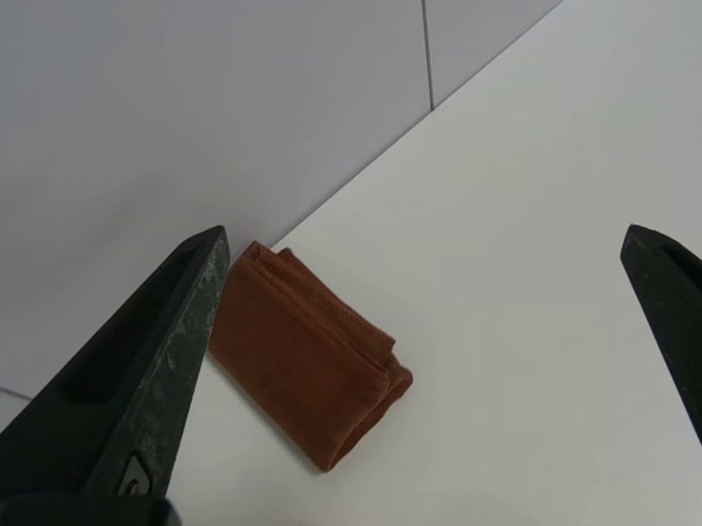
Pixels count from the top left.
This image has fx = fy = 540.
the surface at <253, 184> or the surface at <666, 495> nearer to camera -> surface at <666, 495>
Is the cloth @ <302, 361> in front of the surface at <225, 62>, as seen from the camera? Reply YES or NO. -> NO.
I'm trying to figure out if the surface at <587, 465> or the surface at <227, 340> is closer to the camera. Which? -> surface at <587, 465>
